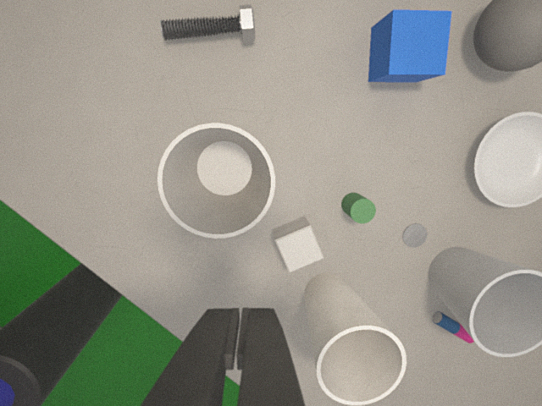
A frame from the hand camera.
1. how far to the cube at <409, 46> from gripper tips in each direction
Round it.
The hand-frame displacement from the fingertips to the cube at <409, 46> is 12 cm right, 9 cm up and 21 cm forward.
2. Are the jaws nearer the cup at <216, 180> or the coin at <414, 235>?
Measured against the cup at <216, 180> and the coin at <414, 235>, the gripper tips sit closer to the cup.
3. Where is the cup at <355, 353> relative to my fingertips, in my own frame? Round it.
Reaching the cup at <355, 353> means the fingers travel 8 cm right, 16 cm down and 15 cm forward.
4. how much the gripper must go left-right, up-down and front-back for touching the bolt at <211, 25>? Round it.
The end effector reaches the bolt at <211, 25> with its fingertips after moving 4 cm left, 11 cm up and 23 cm forward.
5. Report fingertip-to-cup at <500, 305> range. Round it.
The Euclidean distance from the gripper fingertips to the cup at <500, 305> is 33 cm.
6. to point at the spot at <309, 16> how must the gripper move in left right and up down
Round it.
The planar move that aligns the end effector with the spot at <309, 16> is 4 cm right and 12 cm up.
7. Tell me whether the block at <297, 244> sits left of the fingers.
nope
